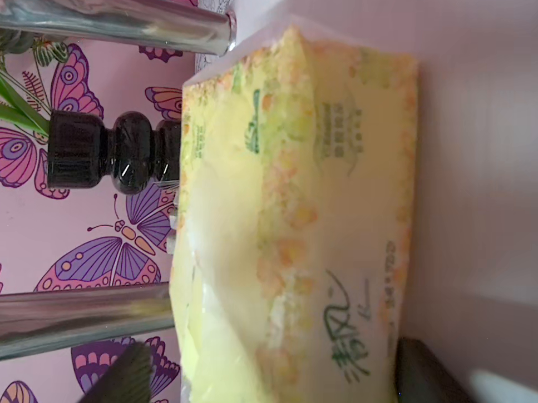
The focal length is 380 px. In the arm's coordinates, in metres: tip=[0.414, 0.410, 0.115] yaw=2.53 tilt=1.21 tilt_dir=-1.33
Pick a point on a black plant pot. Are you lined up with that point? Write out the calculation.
Black plant pot: pixel (132, 150)
Going straight down, the gripper lands at: (378, 347)
Error right in the picture ≈ -0.405 m
Error up in the picture ≈ 0.123 m
Picture right, in the arm's axes = (cos(yaw), sin(yaw)) = (cos(2.53), sin(2.53)) = (-0.819, 0.574)
Picture up, in the arm's axes = (-sin(yaw), cos(yaw)) = (-0.574, -0.819)
Move = error right × picture right + error up × picture up = -0.405 × (-0.819, 0.574) + 0.123 × (-0.574, -0.819) = (0.261, -0.333) m
Goal = tip + move = (0.414, 0.410) + (0.261, -0.333) = (0.675, 0.077) m
Distance to move = √(0.261² + (-0.333)²) = 0.423 m
Lined up (within 0.02 m)? 0.423 ≥ 0.02, so no
